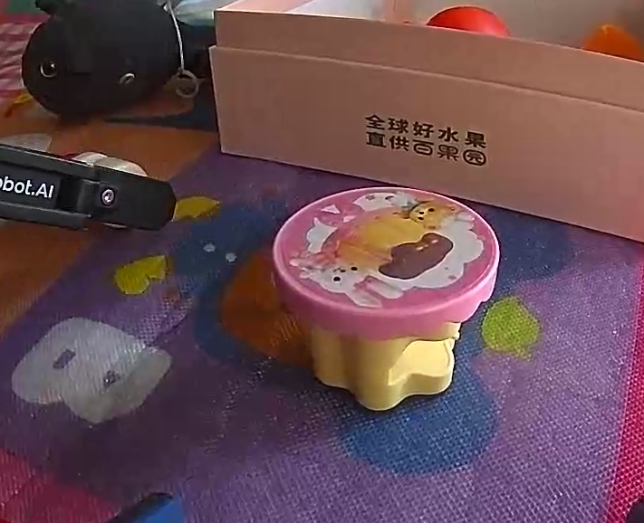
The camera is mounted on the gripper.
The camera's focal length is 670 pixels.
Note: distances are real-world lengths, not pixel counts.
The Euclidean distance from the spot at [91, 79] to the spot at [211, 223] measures 13.6 cm.
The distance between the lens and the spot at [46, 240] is 26.4 cm.
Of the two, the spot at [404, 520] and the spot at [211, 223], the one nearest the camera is the spot at [404, 520].
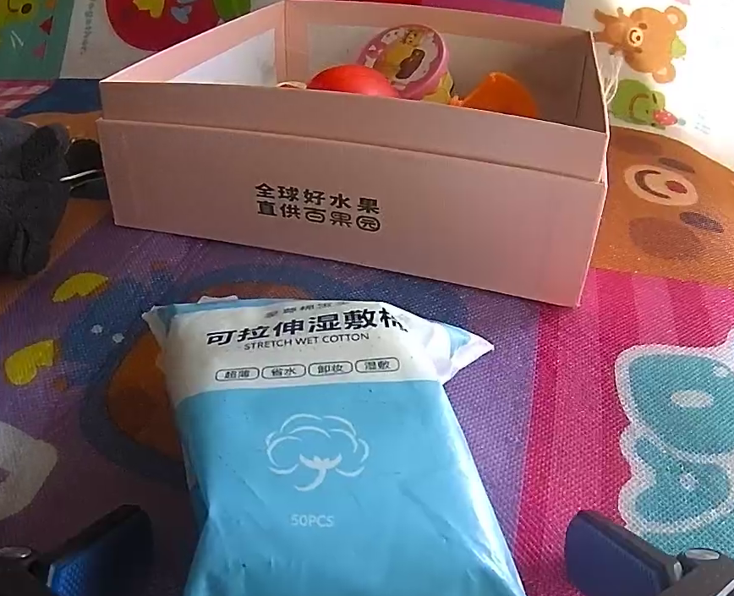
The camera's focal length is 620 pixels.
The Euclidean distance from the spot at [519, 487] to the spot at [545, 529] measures 1.5 cm.
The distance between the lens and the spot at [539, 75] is 35.3 cm.
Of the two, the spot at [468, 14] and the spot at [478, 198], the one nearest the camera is the spot at [478, 198].
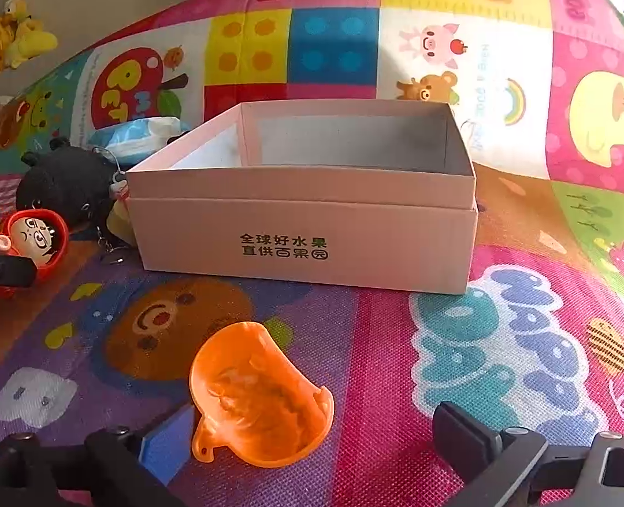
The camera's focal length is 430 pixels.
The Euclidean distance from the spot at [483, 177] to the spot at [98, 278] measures 34.2 cm.
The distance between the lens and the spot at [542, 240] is 28.7 cm.
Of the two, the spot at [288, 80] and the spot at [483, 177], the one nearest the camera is the spot at [483, 177].
